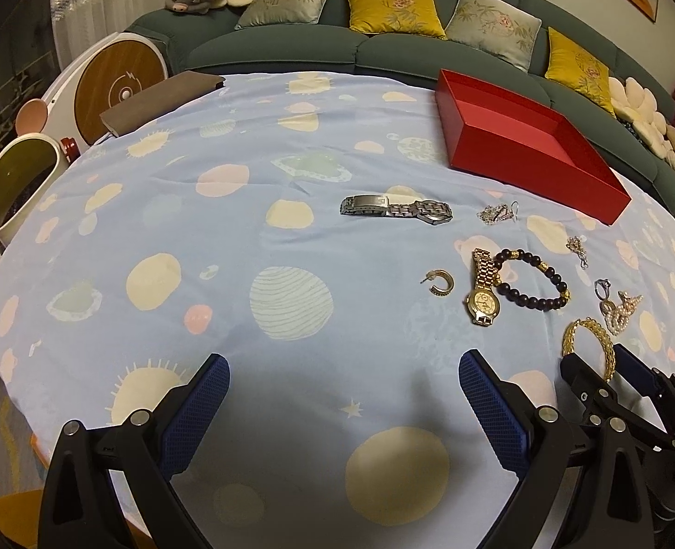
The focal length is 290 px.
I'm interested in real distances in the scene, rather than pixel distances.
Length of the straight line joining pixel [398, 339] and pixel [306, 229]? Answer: 0.096m
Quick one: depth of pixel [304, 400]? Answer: 0.131m
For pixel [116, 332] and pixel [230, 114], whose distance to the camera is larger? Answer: Pixel [230, 114]
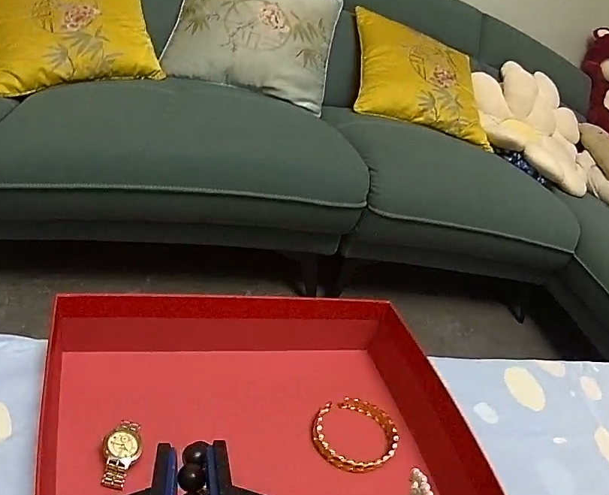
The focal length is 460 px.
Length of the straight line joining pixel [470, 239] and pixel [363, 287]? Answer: 0.345m
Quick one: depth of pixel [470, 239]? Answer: 0.994m
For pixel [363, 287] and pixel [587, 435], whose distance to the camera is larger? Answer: Pixel [363, 287]
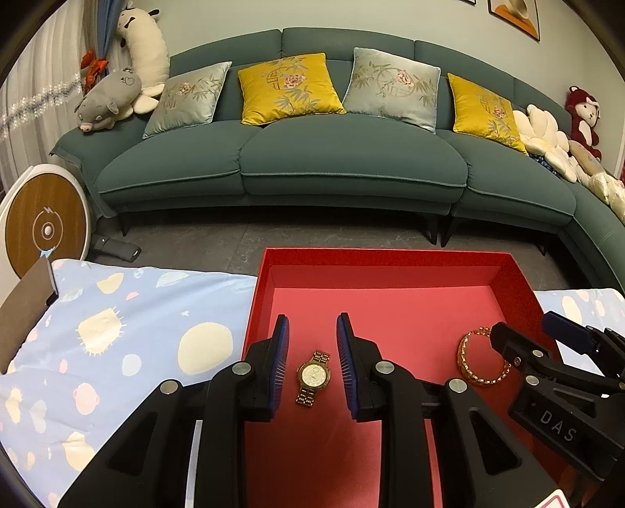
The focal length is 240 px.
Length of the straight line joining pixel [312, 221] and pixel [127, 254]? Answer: 0.822m
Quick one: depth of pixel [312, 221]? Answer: 0.987m
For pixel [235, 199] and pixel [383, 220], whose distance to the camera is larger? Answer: Pixel [383, 220]
